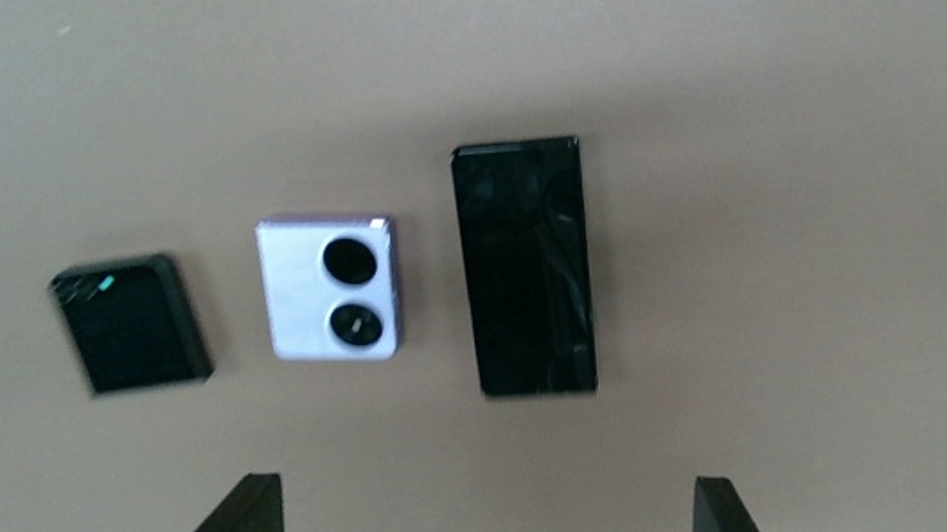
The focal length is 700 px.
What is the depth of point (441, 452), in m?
0.46
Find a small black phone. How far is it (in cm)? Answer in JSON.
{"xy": [518, 189], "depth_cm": 38.3}
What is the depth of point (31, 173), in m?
0.40
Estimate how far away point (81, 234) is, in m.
0.41
